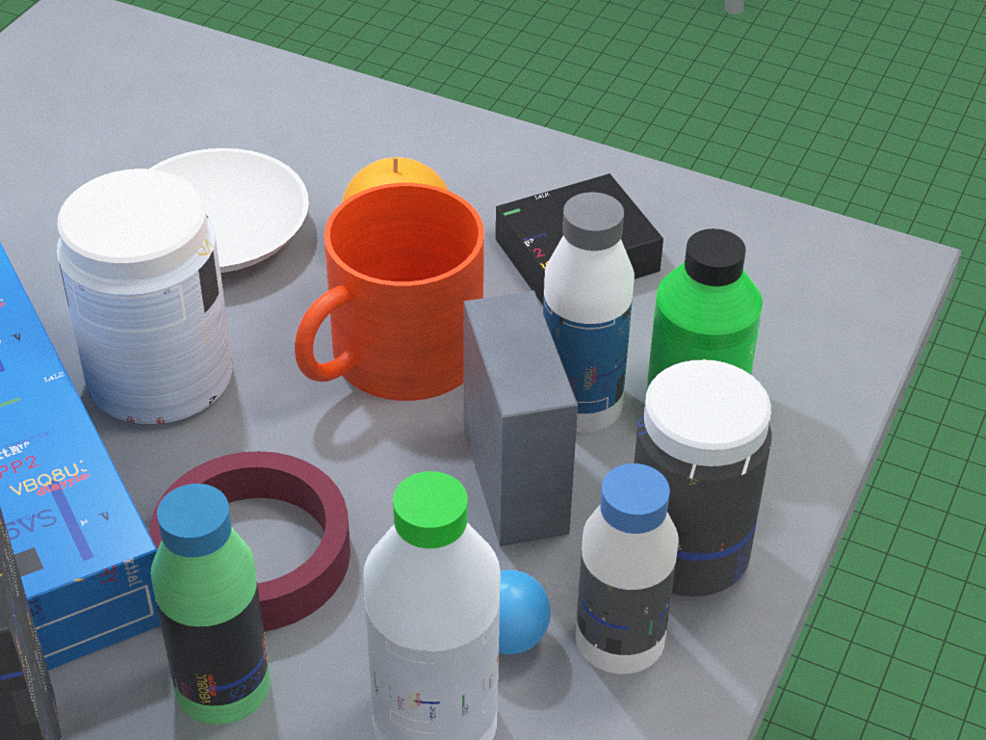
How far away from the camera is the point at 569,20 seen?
2.485 metres

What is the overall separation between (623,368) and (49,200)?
1.285 feet

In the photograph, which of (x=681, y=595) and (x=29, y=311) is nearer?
(x=681, y=595)

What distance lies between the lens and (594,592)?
78.6 centimetres

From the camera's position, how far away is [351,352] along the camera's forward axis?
3.074 ft

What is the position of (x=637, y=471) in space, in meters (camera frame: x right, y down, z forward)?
(0.065, 0.045, 0.766)

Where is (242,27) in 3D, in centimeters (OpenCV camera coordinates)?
(-36.0, -49.1, 246.4)

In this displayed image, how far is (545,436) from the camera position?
32.41 inches

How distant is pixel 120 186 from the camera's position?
2.914ft

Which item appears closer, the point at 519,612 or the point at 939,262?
the point at 519,612

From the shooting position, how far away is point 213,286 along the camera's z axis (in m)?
0.894

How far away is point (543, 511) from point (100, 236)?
261 mm

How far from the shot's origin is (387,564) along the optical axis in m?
0.705

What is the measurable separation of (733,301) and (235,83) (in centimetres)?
44.2

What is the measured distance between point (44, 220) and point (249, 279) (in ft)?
0.465

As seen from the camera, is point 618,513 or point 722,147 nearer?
point 618,513

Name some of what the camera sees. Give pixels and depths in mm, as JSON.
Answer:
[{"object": "bottle", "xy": [627, 571], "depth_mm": 766}, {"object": "mug", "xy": [397, 318], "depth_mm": 904}]

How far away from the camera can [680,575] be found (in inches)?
32.90
